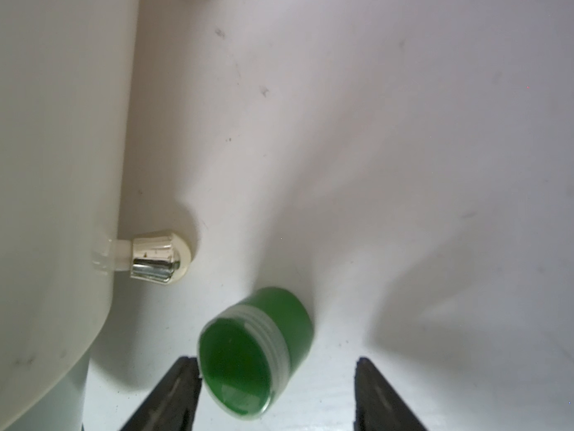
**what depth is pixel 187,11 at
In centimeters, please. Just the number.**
12.5

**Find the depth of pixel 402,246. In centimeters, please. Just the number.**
9.8

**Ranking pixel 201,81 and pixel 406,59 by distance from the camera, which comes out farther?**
pixel 201,81

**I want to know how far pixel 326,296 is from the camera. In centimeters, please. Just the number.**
11.3

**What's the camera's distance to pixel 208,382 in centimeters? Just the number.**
9.8

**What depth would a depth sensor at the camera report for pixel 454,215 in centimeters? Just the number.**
9.0

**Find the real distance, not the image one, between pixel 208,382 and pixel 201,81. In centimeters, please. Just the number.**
11.6

